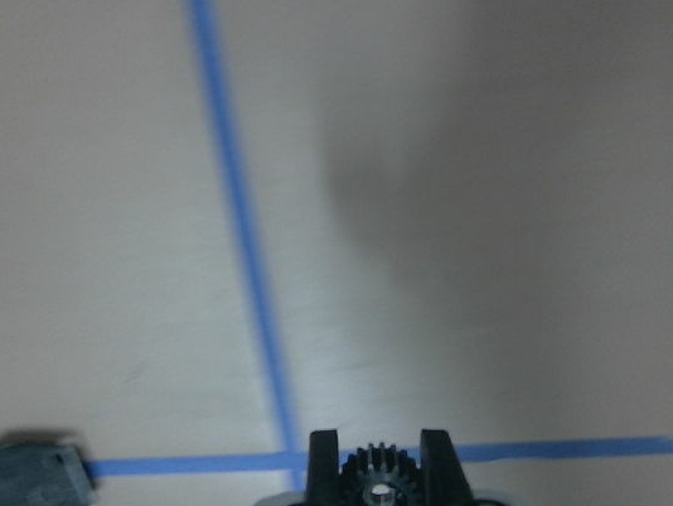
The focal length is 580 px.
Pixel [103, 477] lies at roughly 29.9 centimetres from the camera.
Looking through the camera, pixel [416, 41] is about 23.2 centimetres away.
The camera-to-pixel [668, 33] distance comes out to 22.5 centimetres.
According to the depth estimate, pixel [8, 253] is 26.8 centimetres from the camera.
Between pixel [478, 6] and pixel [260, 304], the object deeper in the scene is pixel [260, 304].
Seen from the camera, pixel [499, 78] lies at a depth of 23.3 centimetres.
